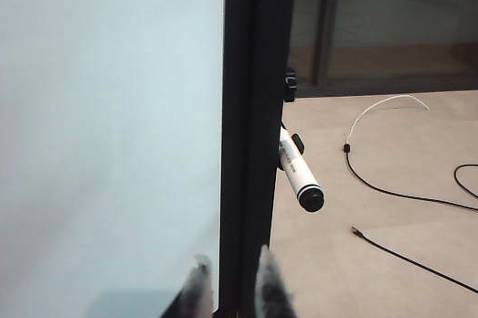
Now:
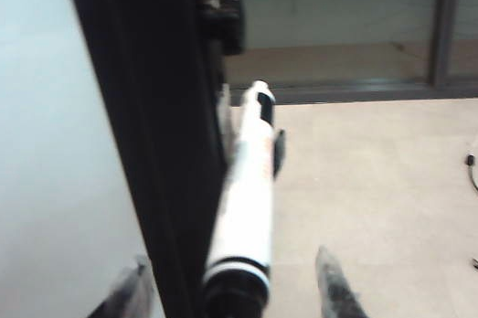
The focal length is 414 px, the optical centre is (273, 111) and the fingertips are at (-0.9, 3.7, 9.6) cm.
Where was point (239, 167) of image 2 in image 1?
[289, 152]
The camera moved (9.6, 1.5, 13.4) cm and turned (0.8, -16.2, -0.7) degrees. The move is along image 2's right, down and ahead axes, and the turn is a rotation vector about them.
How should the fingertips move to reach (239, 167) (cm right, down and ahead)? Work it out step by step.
Match in image 1: (289, 152)
Lens distortion: small
With the camera's turn undone = (289, 152) rotated by (-0.8, 16.2, 0.7) degrees = (410, 161)
Parallax in x = 410 − 239 = 171 px
Pixels from centre = 410 − 273 = 137 px
Depth = (focal length × move right − pixels from centre × move ahead) / parallax = (414 × 9.6 − 137 × 13.4) / 171 = (3974.4 − 1835.8) / 171 = 2138.6 / 171 = 12.5 cm
Right of the camera = (x − centre x) × depth / focal length = (239 − 273) × 12.5 / 414 = -1.0 cm
Down from the camera = (y − centre y) × depth / focal length = (167 − 111) × 12.5 / 414 = 1.7 cm
Offset = (right, down, depth) − fingertips = (-1.0, 1.7, 12.5) − (-0.9, 3.7, 9.6) = (-0.1, -2.0, 2.9) cm
Would closing now pinch that exact spot? no
